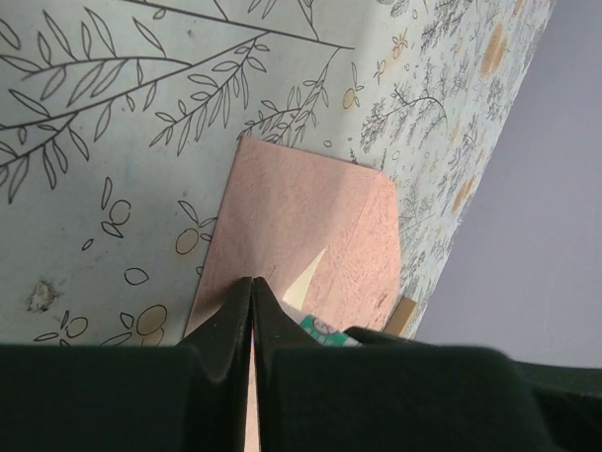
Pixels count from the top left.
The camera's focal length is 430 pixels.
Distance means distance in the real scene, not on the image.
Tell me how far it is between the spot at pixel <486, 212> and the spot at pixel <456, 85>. 395 millimeters
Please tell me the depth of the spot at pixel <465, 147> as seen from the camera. 405 millimeters
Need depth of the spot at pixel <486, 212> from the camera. 643 millimeters
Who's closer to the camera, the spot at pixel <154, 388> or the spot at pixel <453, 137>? the spot at pixel <154, 388>
